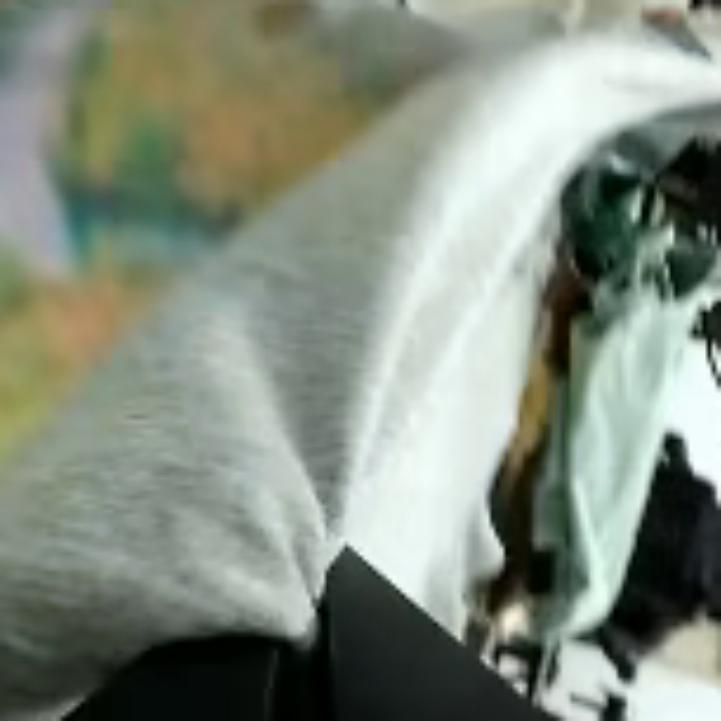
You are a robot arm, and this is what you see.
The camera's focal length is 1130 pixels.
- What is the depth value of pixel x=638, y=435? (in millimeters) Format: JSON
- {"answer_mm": 929}
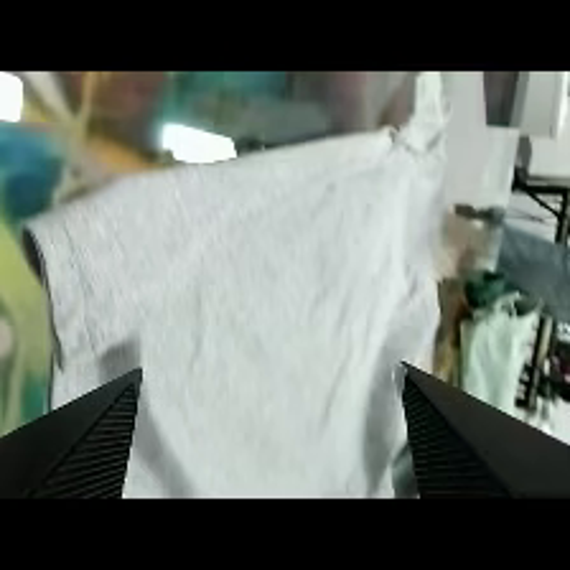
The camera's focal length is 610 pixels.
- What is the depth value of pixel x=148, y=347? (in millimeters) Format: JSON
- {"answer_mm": 345}
